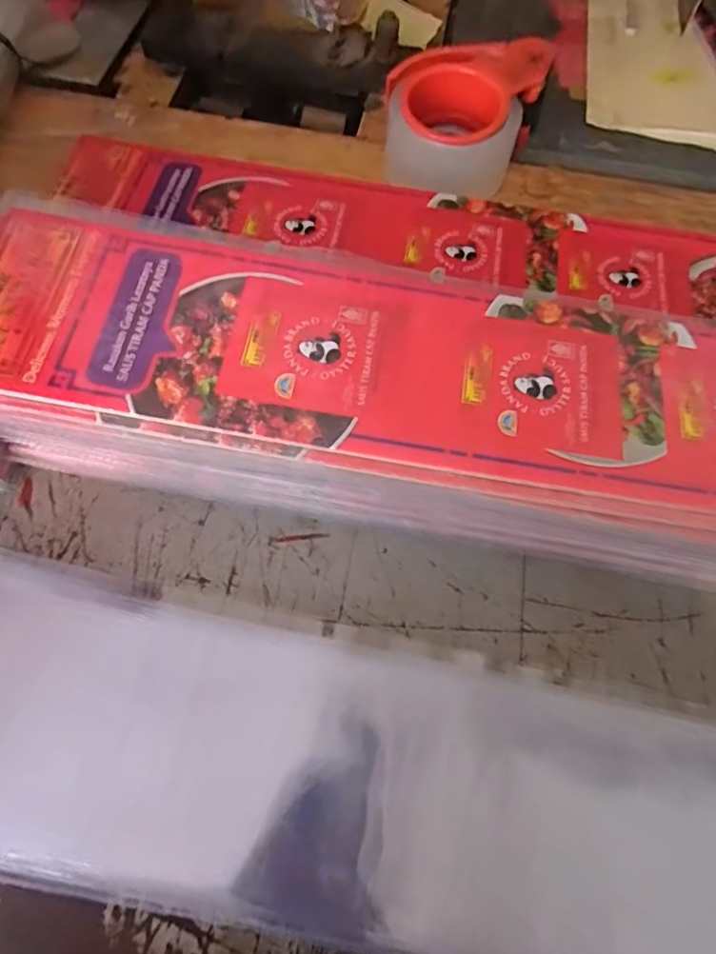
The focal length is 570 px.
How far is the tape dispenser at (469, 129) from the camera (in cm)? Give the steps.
Edges: (385, 82), (545, 81)
Physical size ≈ 12.6 cm
Size in the image = sqrt((545 - 385)^2 + (82 - 81)^2) = 160 px
Depth = focal length * physical size / size in the image = 570 * 12.6 / 160 = 44.9 cm
